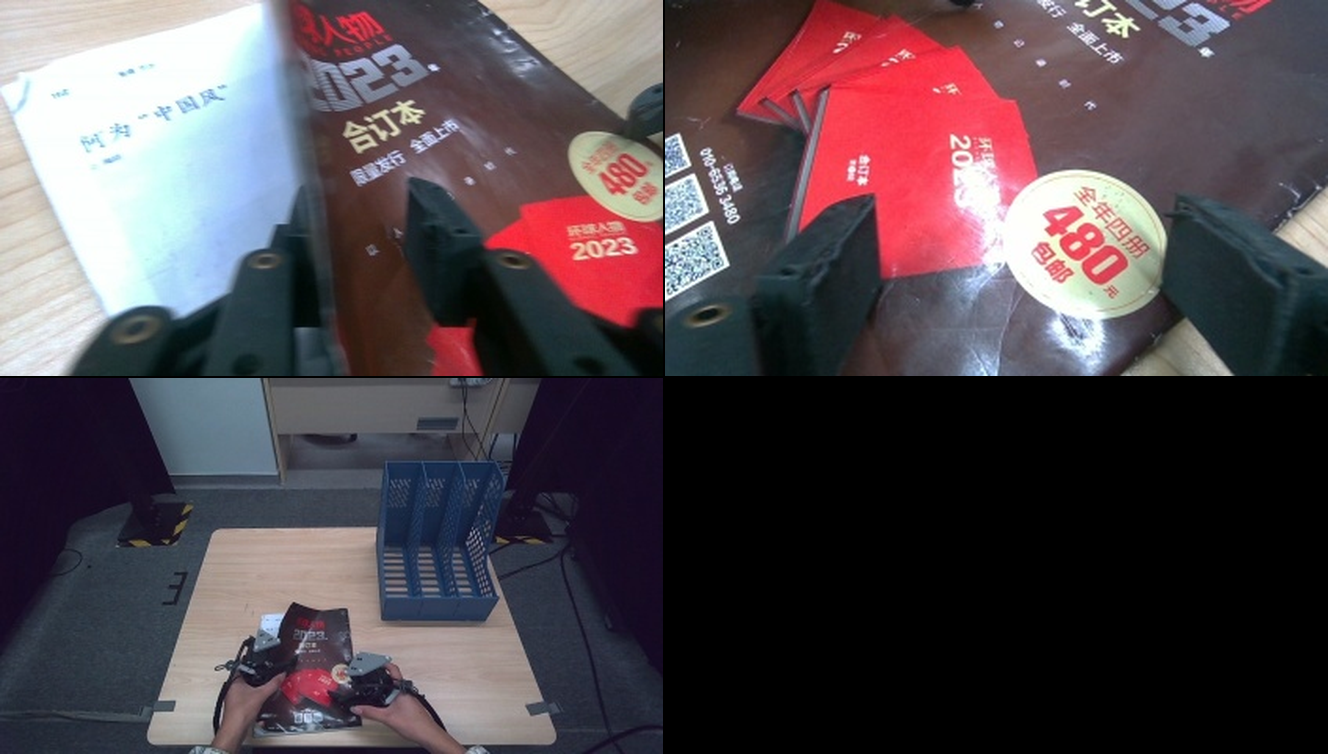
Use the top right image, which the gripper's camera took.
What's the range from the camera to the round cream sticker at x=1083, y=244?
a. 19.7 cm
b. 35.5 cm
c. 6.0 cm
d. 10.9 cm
d

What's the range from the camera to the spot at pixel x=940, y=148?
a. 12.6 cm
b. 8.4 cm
a

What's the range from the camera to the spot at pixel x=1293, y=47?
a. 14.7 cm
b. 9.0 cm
a

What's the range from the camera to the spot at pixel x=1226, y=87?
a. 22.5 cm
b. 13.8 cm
b

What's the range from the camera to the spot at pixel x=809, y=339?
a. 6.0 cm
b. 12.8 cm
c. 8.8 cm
a

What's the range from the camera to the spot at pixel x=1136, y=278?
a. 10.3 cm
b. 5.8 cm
a

